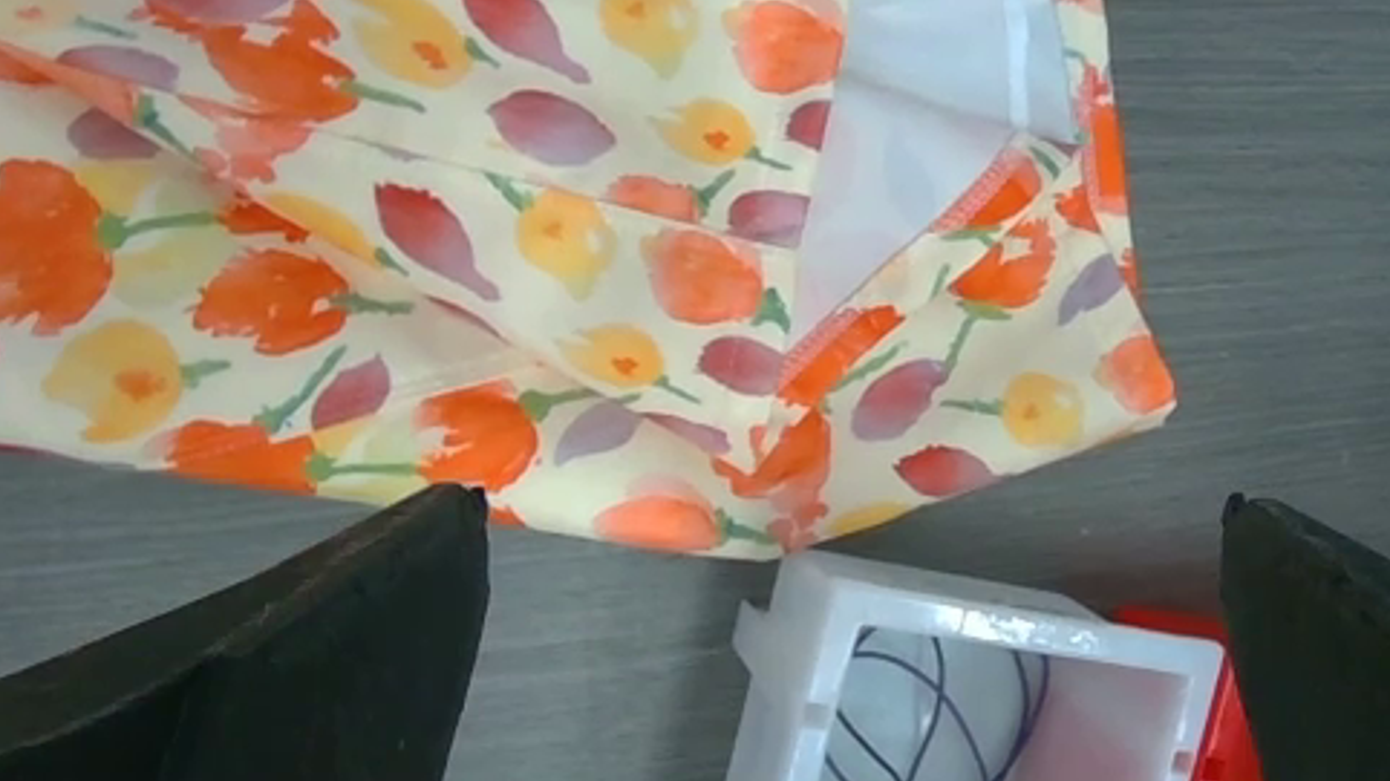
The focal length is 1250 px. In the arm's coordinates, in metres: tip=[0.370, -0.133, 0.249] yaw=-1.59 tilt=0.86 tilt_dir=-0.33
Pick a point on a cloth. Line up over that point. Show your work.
Cloth: at (370, 99)
Where the gripper would land: (620, 383)
Gap right in the image ≈ -0.061 m
Gap up in the image ≈ 0.074 m
Image right, in the arm's axes = (cos(yaw), sin(yaw)) = (cos(-1.59), sin(-1.59)) = (-0.019, -1.000)
Image up, in the arm's axes = (-sin(yaw), cos(yaw)) = (1.000, -0.019)
Move = gap right · image right + gap up · image up = -0.061 · (-0.019, -1.000) + 0.074 · (1.000, -0.019) = (0.075, 0.060) m
Goal = tip + move = (0.370, -0.133) + (0.075, 0.060) = (0.445, -0.073) m
Length of the move = √(0.075² + 0.060²) = 0.096 m
Lined up before moving (within 0.02 m)? 0.096 ≥ 0.02, so no
